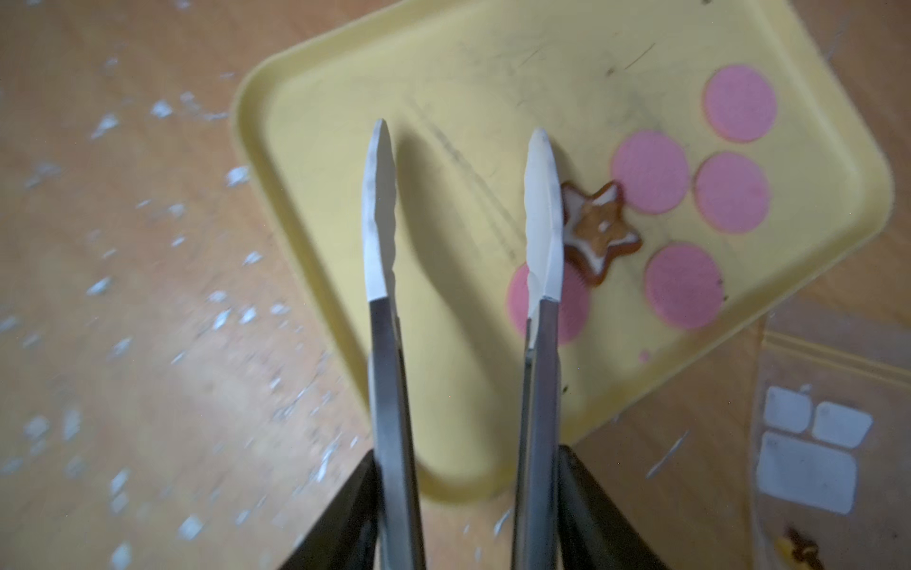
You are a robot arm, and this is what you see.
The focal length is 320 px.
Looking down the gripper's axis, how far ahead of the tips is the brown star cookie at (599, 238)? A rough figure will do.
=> Approximately 3 inches
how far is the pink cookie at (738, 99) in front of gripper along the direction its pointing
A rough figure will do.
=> Approximately 6 inches
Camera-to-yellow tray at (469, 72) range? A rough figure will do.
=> Approximately 7 inches
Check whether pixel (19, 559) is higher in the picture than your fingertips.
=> No
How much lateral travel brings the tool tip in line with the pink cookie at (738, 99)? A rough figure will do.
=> Right: 6 inches
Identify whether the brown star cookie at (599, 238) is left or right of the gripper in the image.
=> Right
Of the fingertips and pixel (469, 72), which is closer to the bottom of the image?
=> The fingertips
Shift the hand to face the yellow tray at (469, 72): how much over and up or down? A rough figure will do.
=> Right: 0 inches / up: 4 inches
